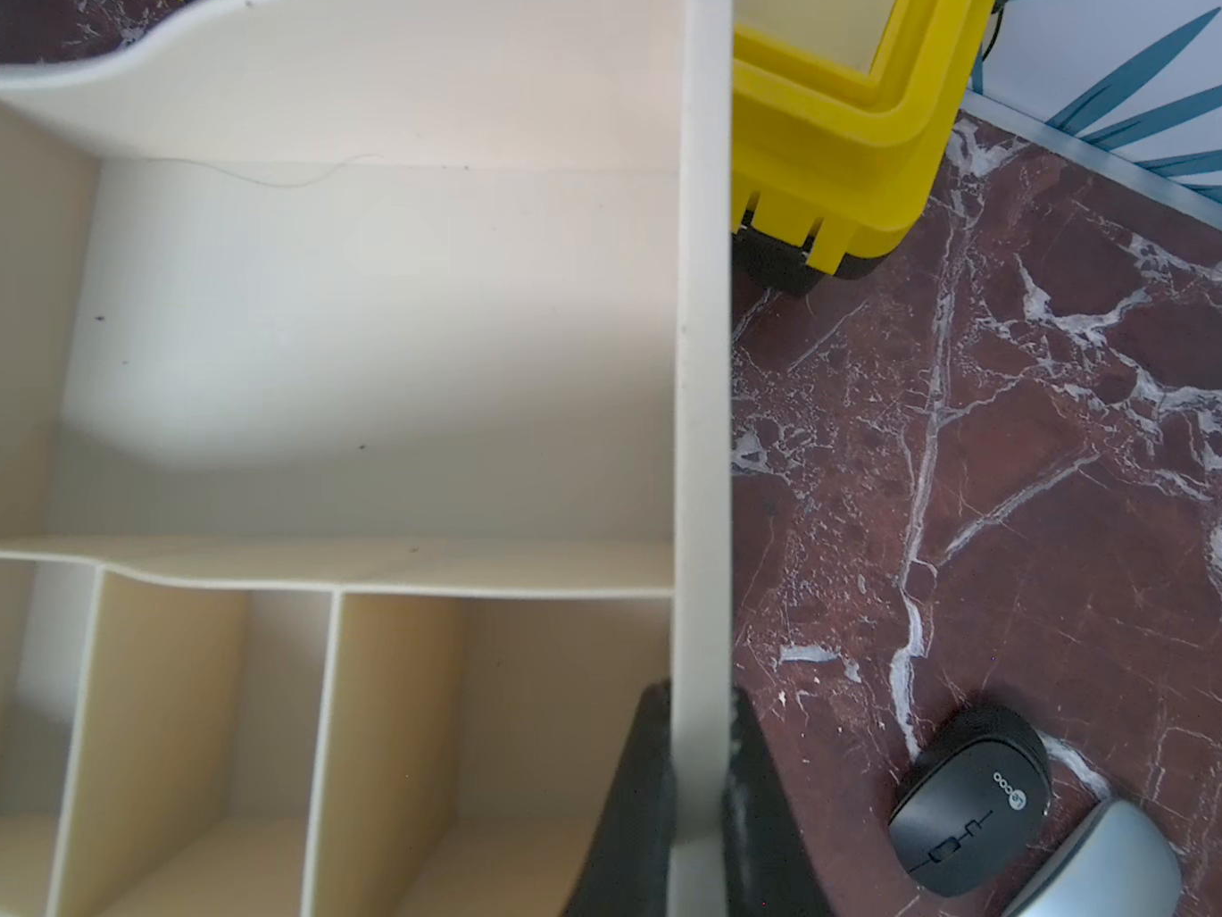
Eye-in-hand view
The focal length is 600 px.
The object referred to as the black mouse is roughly 10.1 cm long.
